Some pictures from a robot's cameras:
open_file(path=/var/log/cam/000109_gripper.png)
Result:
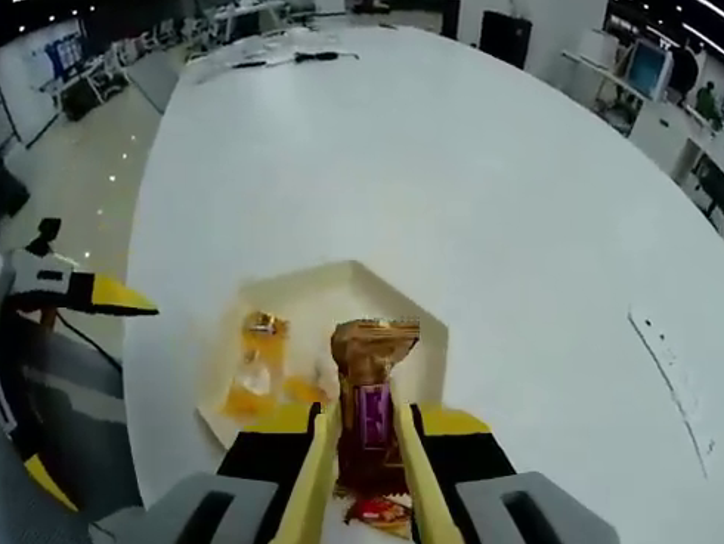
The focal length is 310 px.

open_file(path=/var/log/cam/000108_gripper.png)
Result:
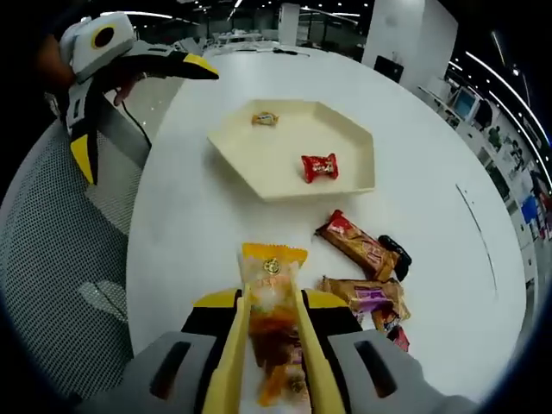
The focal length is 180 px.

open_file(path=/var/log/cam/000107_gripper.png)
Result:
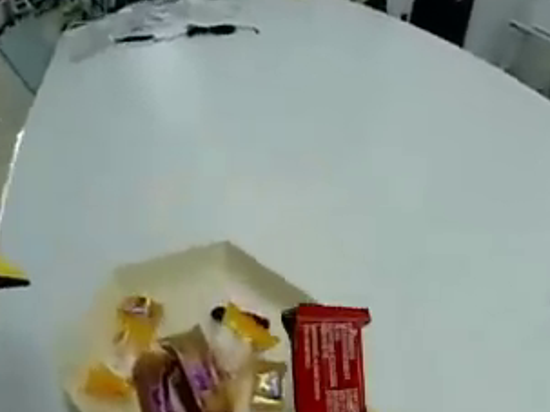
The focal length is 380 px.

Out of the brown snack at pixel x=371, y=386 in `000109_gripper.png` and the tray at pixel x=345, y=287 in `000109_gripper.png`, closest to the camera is the brown snack.
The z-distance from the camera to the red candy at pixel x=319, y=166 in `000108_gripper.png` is 0.191 m.
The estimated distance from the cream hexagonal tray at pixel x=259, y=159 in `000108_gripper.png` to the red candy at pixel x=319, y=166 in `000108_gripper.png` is 0.073 m.
